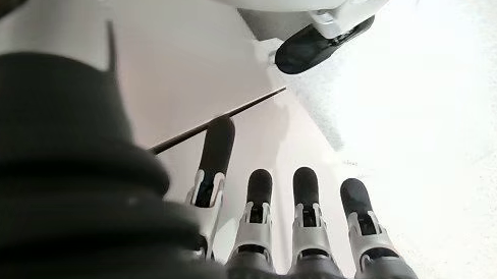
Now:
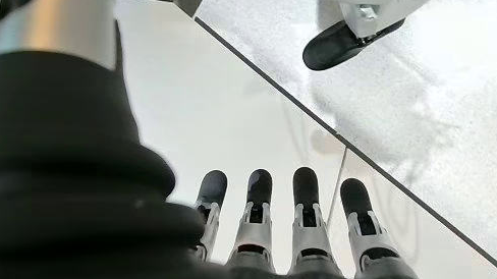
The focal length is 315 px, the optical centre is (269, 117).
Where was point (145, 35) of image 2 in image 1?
out of view
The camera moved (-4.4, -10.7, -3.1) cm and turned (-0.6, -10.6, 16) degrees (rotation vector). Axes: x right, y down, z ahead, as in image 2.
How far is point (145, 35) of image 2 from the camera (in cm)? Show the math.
Same point in image 1: out of view, so can't triangulate
Estimated depth: about 45.1 cm
